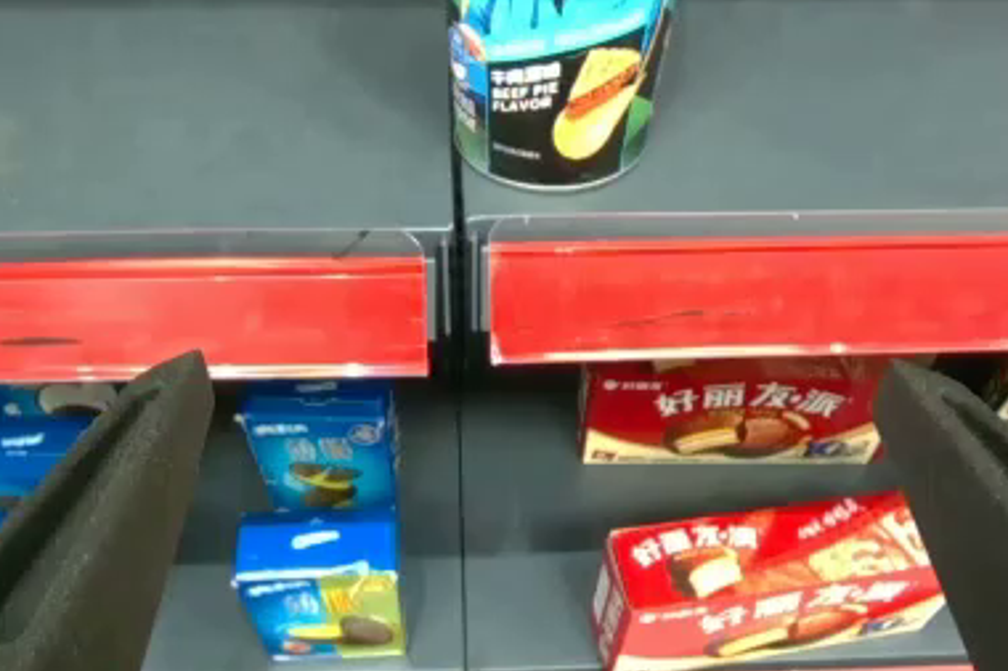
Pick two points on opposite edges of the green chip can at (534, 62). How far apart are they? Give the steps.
Real span ≈ 6.2 cm
Endpoints: (449, 62), (661, 62)
Apparent span = 661 − 449 = 212 px
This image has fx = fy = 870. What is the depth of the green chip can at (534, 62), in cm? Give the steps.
Depth = focal length × real span ÷ apparent span = 870 × 6.2 ÷ 212 = 25.4 cm
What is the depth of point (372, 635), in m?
0.557
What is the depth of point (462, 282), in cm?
28.8
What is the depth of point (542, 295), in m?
0.273
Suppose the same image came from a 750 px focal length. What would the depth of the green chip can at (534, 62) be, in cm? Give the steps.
Depth = focal length × real span ÷ apparent span = 750 × 6.2 ÷ 212 = 21.9 cm
